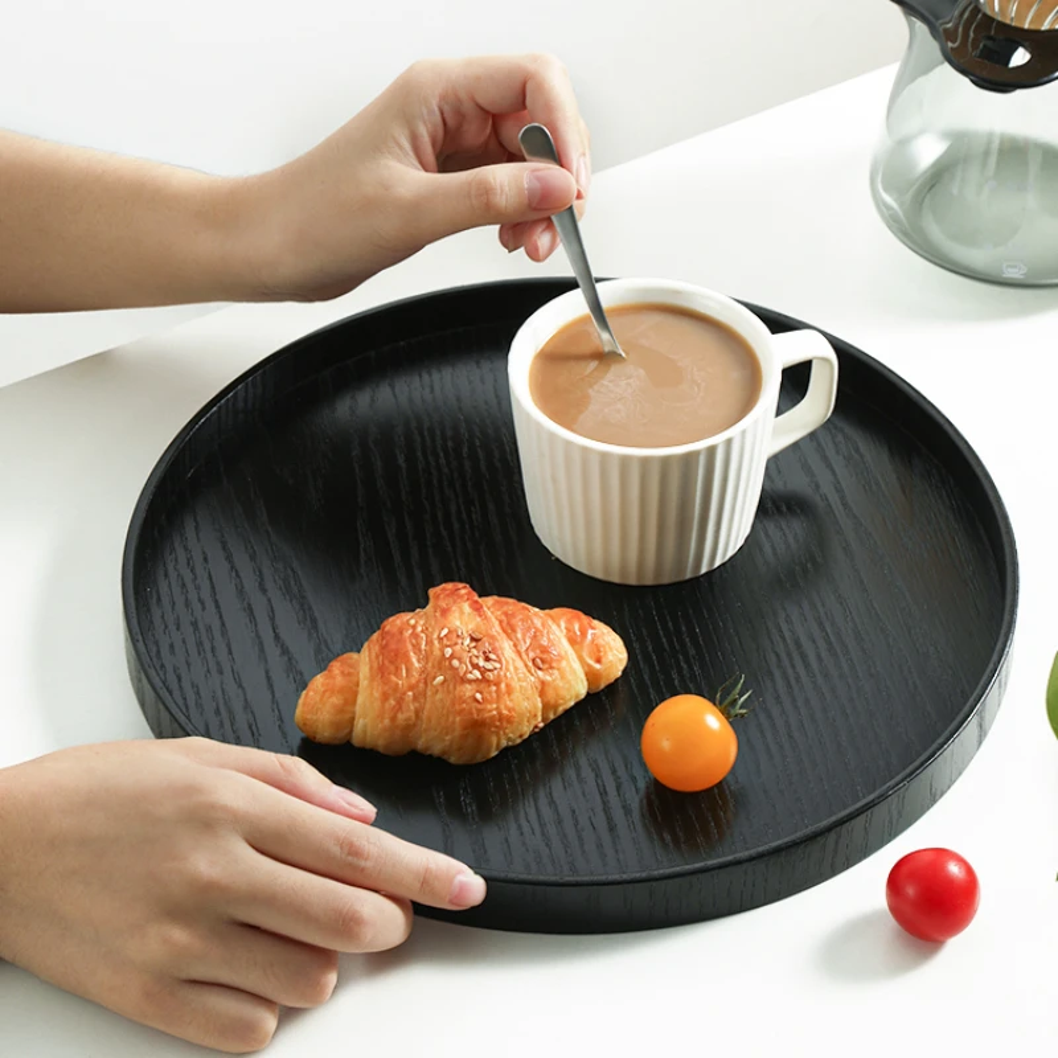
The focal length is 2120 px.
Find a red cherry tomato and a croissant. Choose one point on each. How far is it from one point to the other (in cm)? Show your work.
Red cherry tomato: pixel (933, 894), depth ≈ 62.0 cm
Croissant: pixel (462, 676), depth ≈ 65.5 cm
Gap in the image plane ≈ 15.2 cm
Depth gap = 65.5 − 62.0 = 3.5 cm
Total distance = √(gap in the image plane² + depth gap²) = √(15.2² + 3.5²) = 15.6 cm
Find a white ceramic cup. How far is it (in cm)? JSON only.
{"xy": [659, 483], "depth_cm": 69.3}
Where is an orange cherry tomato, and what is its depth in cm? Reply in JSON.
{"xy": [688, 743], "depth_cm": 64.1}
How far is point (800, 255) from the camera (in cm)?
90.6
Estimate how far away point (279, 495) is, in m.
0.766
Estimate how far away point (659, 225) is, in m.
0.927
